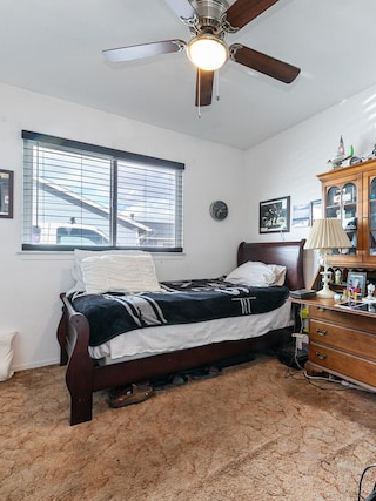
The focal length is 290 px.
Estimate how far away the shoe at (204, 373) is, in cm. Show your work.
Edge pixels: (189, 376), (222, 370)
Physical size across the view ≈ 30.5 cm
Size in the image = sqrt((222 - 189)^2 + (376 - 370)^2) = 34 px
Depth = focal length * physical size / size in the image = 290 * 30.5 / 34 = 260.1 cm
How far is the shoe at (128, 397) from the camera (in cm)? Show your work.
Edge pixels: (107, 401), (154, 389)
Physical size across the view ≈ 36.2 cm
Size in the image = sqrt((154 - 107)^2 + (401 - 389)^2) = 49 px
Depth = focal length * physical size / size in the image = 290 * 36.2 / 49 = 214.2 cm
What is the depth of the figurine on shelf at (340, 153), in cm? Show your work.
Edge pixels: (343, 136), (329, 165)
Physical size across the view ≈ 29.3 cm
Size in the image = sqrt((343 - 329)^2 + (165 - 136)^2) = 32 px
Depth = focal length * physical size / size in the image = 290 * 29.3 / 32 = 265.5 cm
